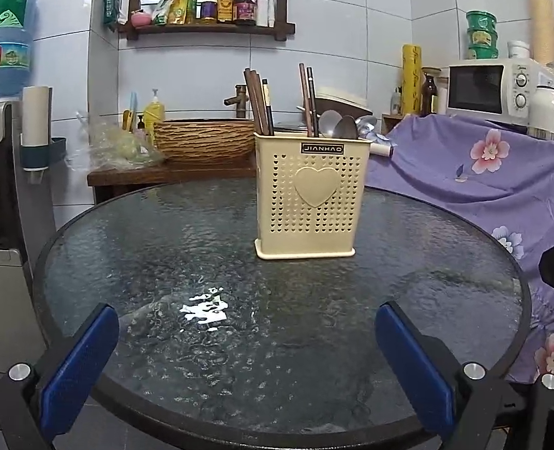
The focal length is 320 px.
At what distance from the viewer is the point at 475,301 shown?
0.322 m

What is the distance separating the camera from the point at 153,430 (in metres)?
0.170

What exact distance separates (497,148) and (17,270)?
1514 mm

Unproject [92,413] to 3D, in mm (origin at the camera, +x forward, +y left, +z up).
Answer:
(757, 566, -611)

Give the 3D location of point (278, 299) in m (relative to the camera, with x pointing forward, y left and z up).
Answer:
(0.325, -0.002, -0.077)

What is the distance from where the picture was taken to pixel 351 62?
1393 millimetres

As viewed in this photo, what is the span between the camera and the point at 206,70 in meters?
1.250

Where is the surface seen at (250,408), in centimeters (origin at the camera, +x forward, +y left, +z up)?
(19.3, 1.6, -12.7)

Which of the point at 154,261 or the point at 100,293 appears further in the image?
the point at 154,261

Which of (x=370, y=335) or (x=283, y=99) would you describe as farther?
(x=283, y=99)

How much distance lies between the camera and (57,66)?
75.4 cm

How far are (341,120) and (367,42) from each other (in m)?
1.283

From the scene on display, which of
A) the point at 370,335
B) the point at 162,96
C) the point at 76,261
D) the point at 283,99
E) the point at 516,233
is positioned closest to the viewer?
the point at 370,335

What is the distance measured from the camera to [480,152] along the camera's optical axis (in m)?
0.907

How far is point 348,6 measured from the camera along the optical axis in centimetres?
128.4

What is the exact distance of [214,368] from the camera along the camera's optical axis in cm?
22.6

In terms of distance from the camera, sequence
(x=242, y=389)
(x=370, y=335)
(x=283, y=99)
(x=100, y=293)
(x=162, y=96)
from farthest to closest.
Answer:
(x=283, y=99) → (x=162, y=96) → (x=100, y=293) → (x=370, y=335) → (x=242, y=389)

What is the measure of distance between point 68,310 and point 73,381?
0.250 m

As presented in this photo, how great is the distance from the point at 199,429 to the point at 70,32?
111.5cm

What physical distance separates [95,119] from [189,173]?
14.94 inches

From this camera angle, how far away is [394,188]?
0.995m

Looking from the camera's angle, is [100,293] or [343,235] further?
[343,235]

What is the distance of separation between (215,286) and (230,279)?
0.079ft
